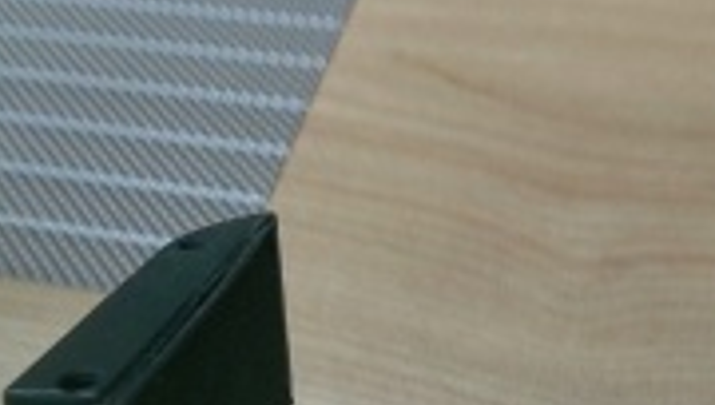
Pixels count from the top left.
[request] How far into the scene is the surface at 137,295, counting from the camera, in mm? Leave out the unit.
[reply] 85
[request] Which one is more in the foreground, the surface at 25,1 or the surface at 77,160?
[reply] surface at 77,160
[request] Work out how far the surface at 109,152 is from the camera's viewpoint. Answer in mm. Leave out the unit.
[reply] 195
[request] what depth is the surface at 522,208 at
Answer in mm. Leave out the unit.
[reply] 166
[request] What's the length of the vector from the surface at 137,224 to the surface at 77,160, in mm? Leave out the unit.
[reply] 24
